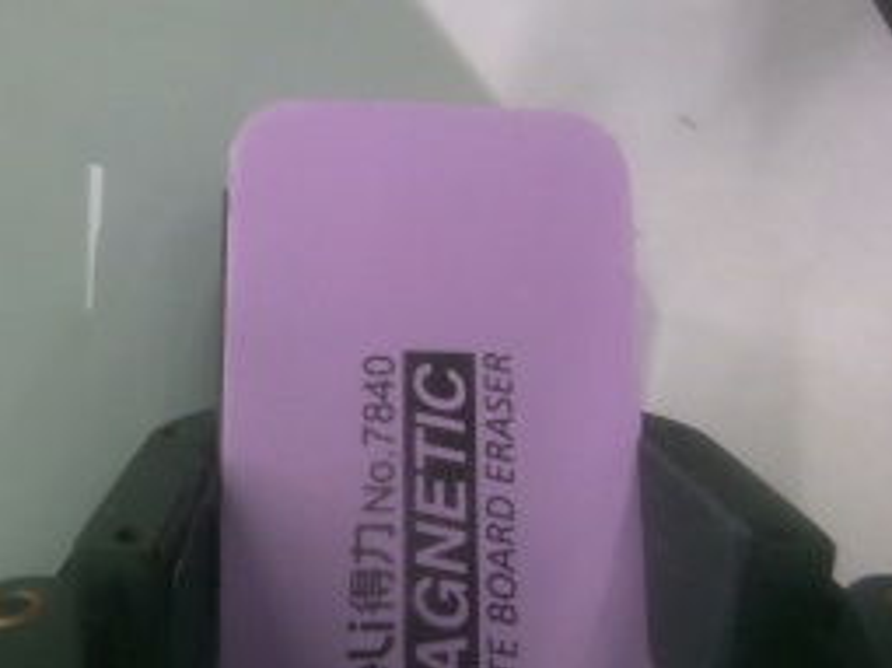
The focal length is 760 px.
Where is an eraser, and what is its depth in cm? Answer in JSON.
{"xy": [428, 473], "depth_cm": 7.7}
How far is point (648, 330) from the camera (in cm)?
19.9
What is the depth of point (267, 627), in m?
0.07
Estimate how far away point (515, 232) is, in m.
0.08
